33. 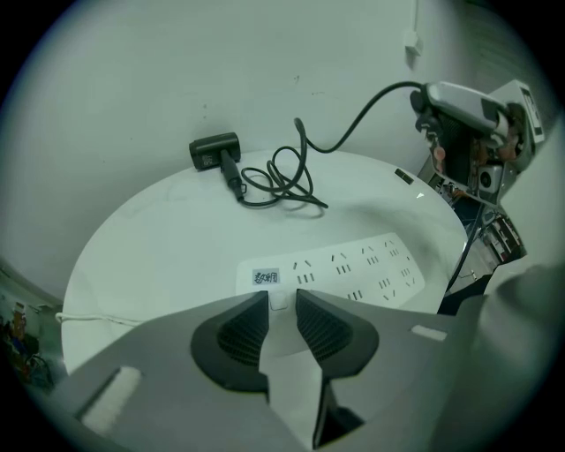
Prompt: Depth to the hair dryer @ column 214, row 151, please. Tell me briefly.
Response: Roughly 26.1 cm.

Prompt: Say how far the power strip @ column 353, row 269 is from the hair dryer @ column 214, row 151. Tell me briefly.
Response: approx 34.7 cm

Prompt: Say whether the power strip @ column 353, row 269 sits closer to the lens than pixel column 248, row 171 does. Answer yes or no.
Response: Yes.

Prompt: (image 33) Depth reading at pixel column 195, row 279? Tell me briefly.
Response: 13.1 cm or so.

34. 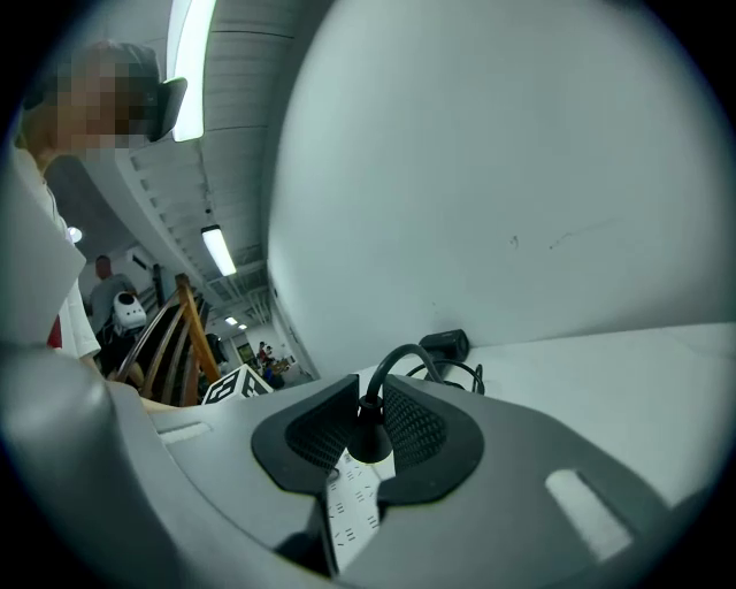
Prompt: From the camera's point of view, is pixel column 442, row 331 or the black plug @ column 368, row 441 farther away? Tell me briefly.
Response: It would be pixel column 442, row 331.

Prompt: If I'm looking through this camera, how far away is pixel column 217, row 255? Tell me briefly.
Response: Maybe 182.7 cm.

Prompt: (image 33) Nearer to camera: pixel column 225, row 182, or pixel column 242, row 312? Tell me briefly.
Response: Looks like pixel column 242, row 312.

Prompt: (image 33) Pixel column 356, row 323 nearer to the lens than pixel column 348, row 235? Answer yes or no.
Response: Yes.

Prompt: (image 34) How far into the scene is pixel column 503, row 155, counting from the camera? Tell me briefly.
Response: That's 21.1 cm.

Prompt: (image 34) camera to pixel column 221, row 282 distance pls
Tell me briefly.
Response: That's 287.3 cm.

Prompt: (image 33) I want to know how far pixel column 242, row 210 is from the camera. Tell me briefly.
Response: Its depth is about 20.7 cm.

